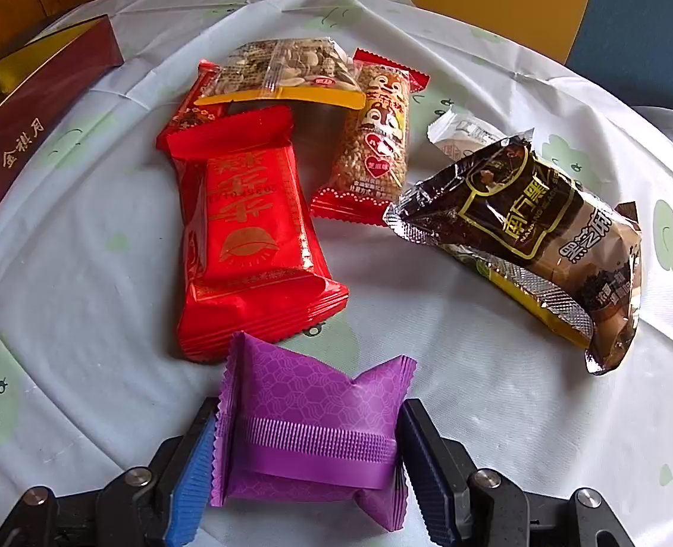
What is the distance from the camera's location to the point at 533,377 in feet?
0.416

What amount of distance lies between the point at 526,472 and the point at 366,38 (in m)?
0.288

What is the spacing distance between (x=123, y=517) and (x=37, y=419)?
0.314 ft

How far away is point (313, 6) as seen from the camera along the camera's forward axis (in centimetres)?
27.2

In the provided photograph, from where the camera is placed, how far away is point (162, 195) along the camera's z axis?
0.527ft

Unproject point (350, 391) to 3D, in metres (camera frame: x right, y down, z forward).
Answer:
(0.004, 0.033, 0.099)

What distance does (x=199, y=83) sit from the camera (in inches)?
6.90

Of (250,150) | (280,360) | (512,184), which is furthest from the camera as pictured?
(250,150)

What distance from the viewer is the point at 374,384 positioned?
0.103m

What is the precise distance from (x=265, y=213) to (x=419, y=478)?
105mm

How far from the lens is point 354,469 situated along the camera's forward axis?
8.7 cm

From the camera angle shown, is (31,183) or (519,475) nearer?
(519,475)

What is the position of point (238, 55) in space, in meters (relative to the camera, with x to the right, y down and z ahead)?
(-0.053, -0.127, 0.177)

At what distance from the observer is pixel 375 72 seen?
174 mm

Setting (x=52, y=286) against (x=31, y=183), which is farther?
(x=31, y=183)

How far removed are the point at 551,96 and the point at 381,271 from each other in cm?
21.6

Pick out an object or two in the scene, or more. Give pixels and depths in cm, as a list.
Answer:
- bright red packet (249, 234): 13.1 cm
- purple packet (314, 425): 9.2 cm
- tablecloth (88, 264): 14.1 cm

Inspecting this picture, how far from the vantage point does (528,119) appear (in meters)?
0.205
